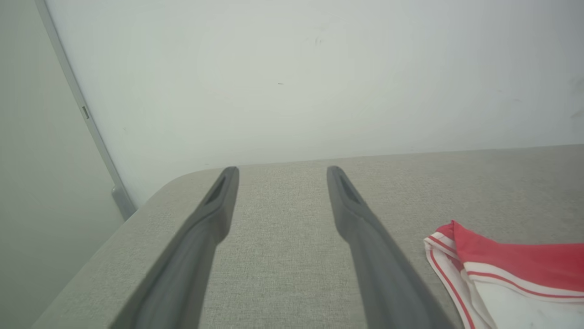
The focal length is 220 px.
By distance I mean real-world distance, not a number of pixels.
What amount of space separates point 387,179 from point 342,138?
27.9 cm

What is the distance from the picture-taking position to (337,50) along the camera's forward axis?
0.56m

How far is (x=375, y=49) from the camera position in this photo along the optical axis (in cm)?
55.7

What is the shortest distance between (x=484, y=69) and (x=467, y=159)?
308 mm

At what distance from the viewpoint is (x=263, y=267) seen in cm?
25.8

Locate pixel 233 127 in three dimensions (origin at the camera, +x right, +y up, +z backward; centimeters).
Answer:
(-17.0, 8.7, -66.7)

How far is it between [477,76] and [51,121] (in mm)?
1119

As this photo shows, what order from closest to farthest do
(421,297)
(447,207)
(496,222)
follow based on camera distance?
(421,297)
(496,222)
(447,207)

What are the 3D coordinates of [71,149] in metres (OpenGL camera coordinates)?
(-0.614, 0.020, -0.598)

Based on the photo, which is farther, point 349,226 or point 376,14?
point 376,14

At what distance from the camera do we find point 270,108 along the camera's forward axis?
63.5 centimetres

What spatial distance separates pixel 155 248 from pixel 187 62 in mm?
485

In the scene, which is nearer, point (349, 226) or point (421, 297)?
point (421, 297)

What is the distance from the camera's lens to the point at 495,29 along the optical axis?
52.0 cm

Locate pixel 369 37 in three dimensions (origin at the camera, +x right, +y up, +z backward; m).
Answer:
(0.194, 0.296, -0.547)

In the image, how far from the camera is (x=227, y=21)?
1.806 feet

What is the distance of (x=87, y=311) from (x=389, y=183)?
17.61 inches

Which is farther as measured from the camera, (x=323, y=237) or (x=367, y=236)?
(x=323, y=237)

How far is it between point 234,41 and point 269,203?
1.435ft

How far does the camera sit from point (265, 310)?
21.7 centimetres

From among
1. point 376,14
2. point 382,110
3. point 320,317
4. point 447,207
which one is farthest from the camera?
point 382,110

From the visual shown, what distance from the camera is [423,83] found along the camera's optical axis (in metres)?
0.58

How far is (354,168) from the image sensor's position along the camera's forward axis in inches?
17.94
